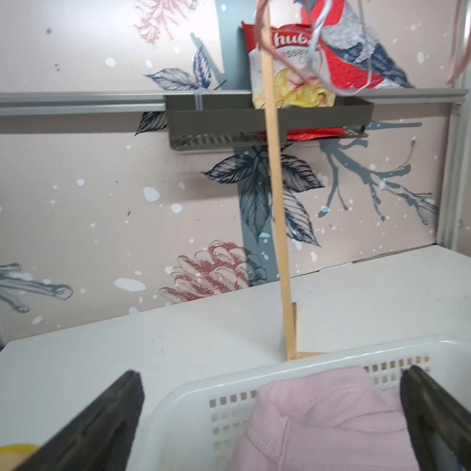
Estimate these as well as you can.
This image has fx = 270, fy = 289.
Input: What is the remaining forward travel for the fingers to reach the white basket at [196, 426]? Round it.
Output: 0.08 metres
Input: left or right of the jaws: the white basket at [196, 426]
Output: left
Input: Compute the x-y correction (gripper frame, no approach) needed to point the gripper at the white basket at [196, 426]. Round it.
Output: left by 0.07 metres and down by 0.18 metres
